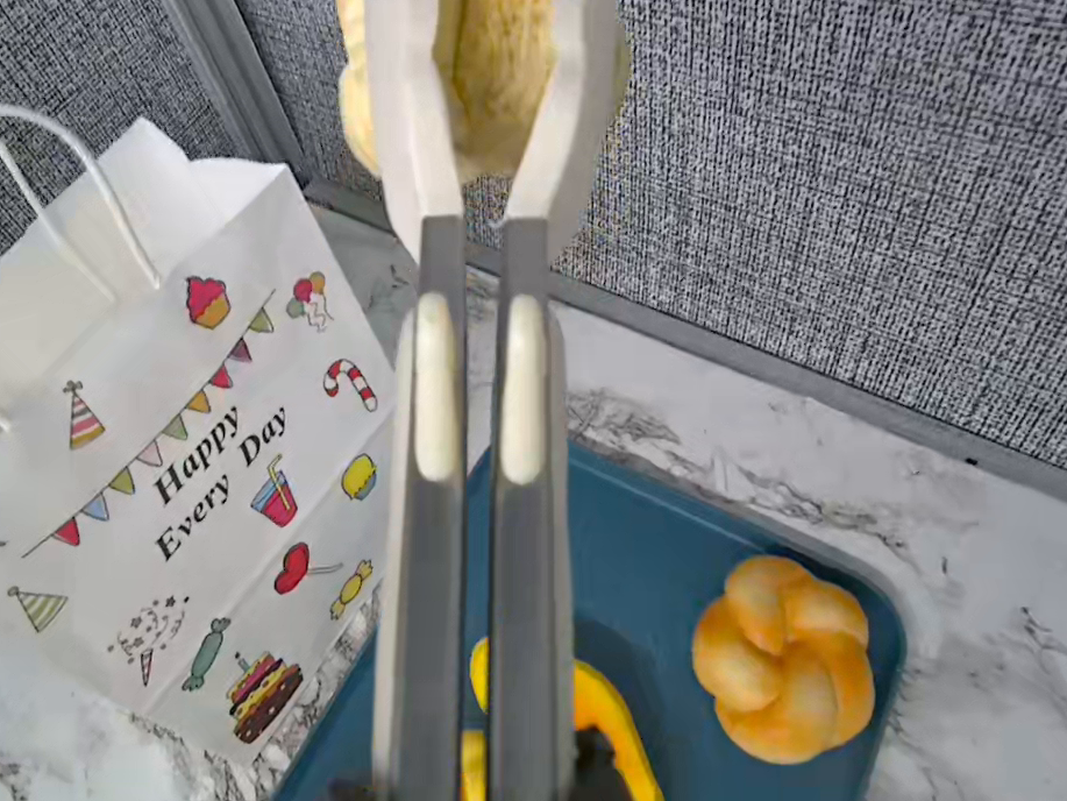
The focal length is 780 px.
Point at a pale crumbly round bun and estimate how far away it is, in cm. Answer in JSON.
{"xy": [783, 670], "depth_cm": 40.5}
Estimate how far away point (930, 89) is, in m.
0.369
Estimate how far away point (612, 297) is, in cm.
61.1
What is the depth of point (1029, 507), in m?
0.455
